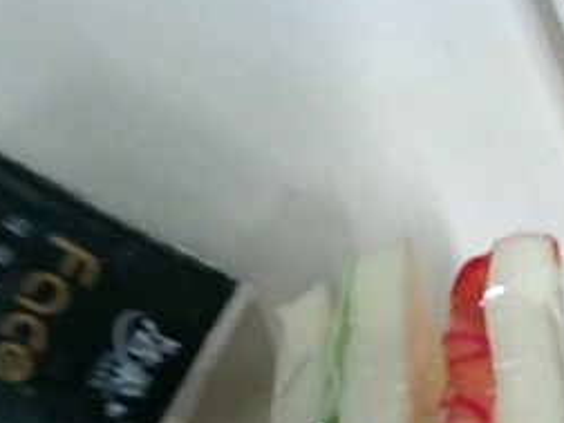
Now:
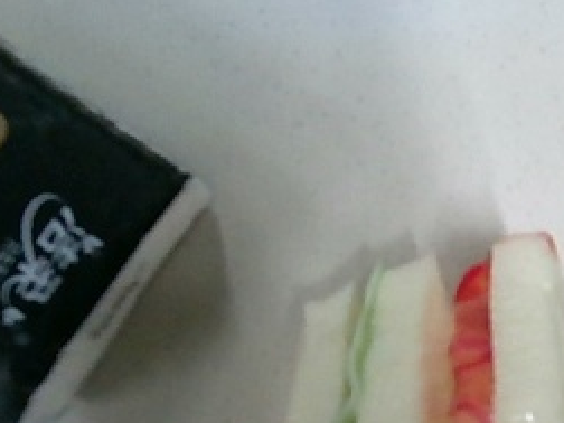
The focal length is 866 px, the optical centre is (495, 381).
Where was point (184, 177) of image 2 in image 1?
[234, 282]
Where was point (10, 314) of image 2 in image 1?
[113, 408]
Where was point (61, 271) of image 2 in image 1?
[151, 371]
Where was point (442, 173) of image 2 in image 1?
[439, 247]
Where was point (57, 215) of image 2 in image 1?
[140, 326]
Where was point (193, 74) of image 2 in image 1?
[229, 195]
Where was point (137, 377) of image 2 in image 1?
out of view
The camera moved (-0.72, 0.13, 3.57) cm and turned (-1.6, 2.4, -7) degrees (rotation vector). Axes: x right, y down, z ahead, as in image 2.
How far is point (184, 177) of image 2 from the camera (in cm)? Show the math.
Match in image 1: (234, 282)
Lens distortion: small
Without the rotation = (234, 282) rotated by (1.6, -2.4, 7) degrees = (209, 222)
Parallax in y = 222 - 177 = 45 px
Pixels from centre = 222 - 381 = -159 px
Depth = (focal length * move down - pixels from centre * move ahead) / parallax = (866 * 0.13 - (-159) * 3.57) / 45 = (112.58 - (-567.63)) / 45 = 680.21 / 45 = 15.1 cm
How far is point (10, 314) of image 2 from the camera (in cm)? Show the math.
Match in image 1: (113, 408)
Lens distortion: small
Without the rotation = (113, 408) rotated by (1.6, -2.4, 7) degrees = (70, 334)
Parallax in x = 70 - 10 = 60 px
Pixels from centre = 70 - 495 = -425 px
Depth = (focal length * move right - pixels from centre * move ahead) / parallax = (866 * (-0.72) - (-425) * 3.57) / 60 = (-623.52 - (-1517.25)) / 60 = 893.73 / 60 = 14.9 cm
